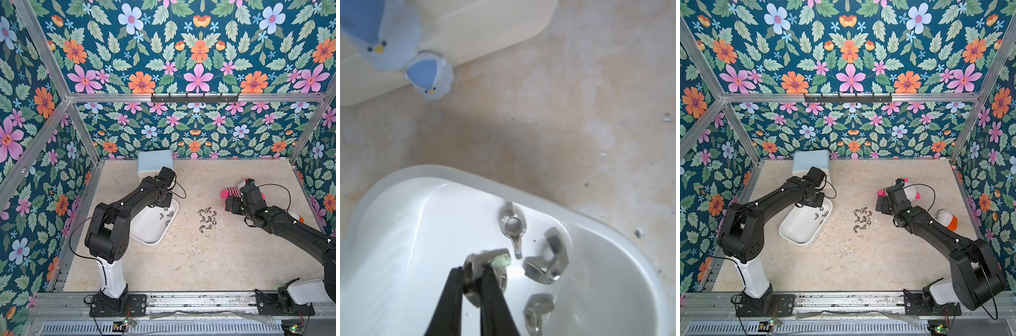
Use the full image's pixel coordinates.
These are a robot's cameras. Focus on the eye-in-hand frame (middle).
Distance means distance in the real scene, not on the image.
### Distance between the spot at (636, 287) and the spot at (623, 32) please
148 mm.

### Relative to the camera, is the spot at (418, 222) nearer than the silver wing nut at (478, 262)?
No.

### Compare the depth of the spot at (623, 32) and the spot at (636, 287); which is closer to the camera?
The spot at (636, 287).

